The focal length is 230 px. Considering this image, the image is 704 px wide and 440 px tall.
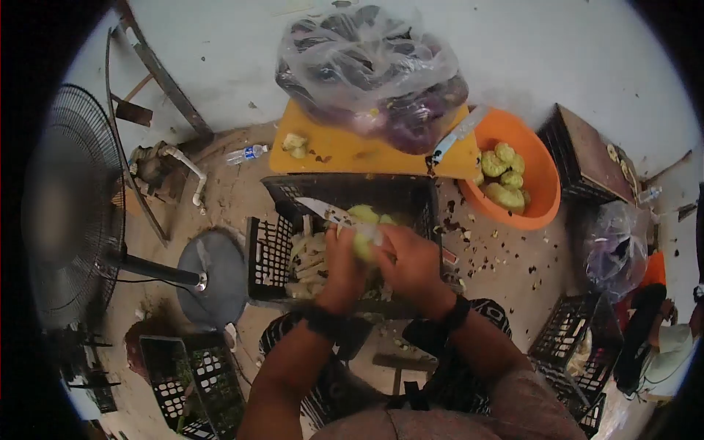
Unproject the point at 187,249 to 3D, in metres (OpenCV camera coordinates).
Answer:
(-0.775, 0.069, 0.710)

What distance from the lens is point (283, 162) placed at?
0.559 meters

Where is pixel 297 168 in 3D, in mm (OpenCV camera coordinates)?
(-198, -172, 560)

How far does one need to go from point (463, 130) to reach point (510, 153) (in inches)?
13.61

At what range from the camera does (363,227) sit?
11.49 inches

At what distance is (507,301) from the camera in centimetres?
73.9

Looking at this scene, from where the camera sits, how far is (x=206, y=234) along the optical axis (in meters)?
0.771

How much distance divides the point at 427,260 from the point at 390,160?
0.347 m

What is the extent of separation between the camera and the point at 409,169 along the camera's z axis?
544mm

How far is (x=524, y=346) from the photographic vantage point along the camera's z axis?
0.689 meters

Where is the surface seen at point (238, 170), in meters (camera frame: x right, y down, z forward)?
(-0.603, -0.281, 0.862)

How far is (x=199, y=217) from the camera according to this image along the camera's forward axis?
32.02 inches

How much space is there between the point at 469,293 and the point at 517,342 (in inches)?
13.15

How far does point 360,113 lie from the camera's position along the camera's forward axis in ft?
1.353

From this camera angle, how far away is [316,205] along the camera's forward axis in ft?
0.847
